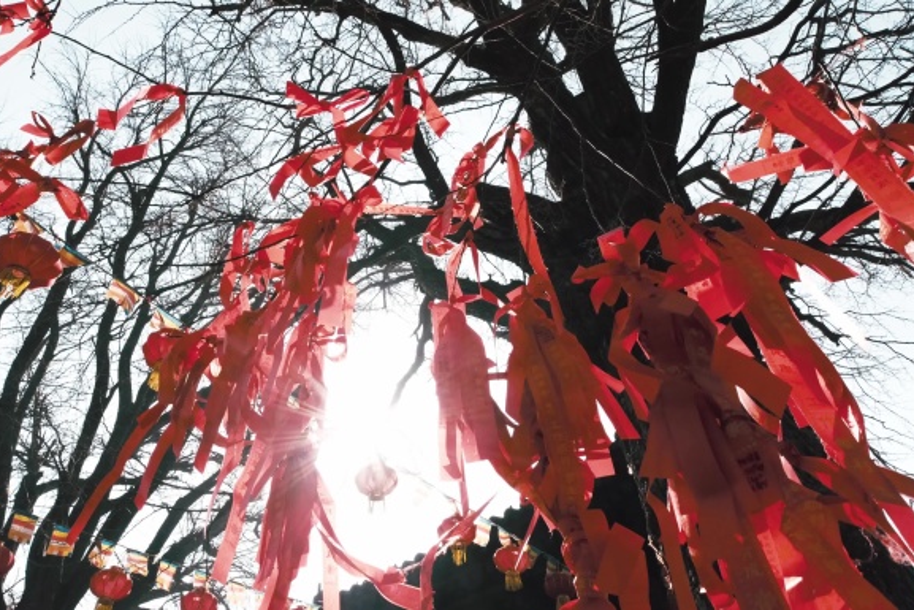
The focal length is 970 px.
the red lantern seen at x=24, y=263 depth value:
4.24 m
